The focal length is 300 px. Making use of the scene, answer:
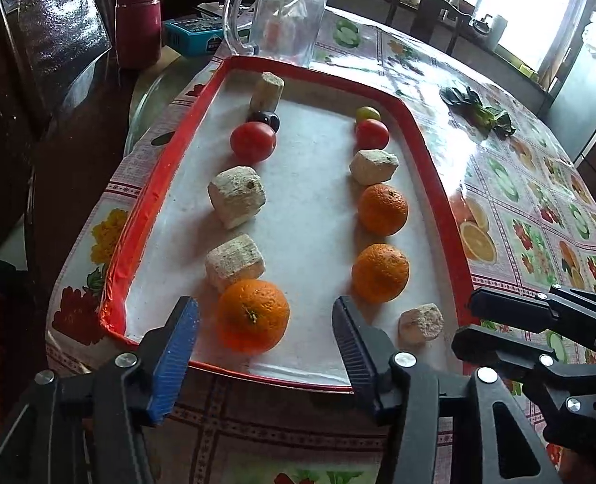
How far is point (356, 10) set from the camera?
1.188m

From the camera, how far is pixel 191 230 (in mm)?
171

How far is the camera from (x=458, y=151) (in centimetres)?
33.5

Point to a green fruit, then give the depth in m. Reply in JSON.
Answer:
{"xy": [368, 113], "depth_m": 0.271}

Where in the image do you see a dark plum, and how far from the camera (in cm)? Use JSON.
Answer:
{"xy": [266, 119], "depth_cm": 21.8}

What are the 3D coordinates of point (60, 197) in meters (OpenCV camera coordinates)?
(-0.201, -0.035, 0.190)

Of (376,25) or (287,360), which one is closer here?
(287,360)

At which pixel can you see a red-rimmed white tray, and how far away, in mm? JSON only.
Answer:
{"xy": [165, 180], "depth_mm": 167}

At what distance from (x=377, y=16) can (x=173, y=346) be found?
1702 mm

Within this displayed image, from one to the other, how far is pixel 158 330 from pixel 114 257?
53mm

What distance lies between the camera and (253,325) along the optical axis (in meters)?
0.124

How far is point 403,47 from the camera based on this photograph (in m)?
0.446

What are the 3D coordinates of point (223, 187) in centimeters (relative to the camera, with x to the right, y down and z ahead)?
(-4.1, -2.9, 15.5)

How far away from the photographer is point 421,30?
44.76 inches

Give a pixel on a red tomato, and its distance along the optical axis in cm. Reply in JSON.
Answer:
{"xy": [253, 143], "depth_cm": 20.1}

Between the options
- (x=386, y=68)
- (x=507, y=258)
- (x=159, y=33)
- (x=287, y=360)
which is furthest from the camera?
(x=386, y=68)

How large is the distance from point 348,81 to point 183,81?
0.188m

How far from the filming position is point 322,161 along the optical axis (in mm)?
241

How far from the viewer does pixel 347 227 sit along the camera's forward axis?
206mm

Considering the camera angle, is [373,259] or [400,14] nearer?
[373,259]

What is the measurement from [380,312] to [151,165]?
18.9 centimetres

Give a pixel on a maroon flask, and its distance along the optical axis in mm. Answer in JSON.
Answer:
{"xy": [137, 25], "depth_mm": 277}

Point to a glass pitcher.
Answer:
(285, 10)
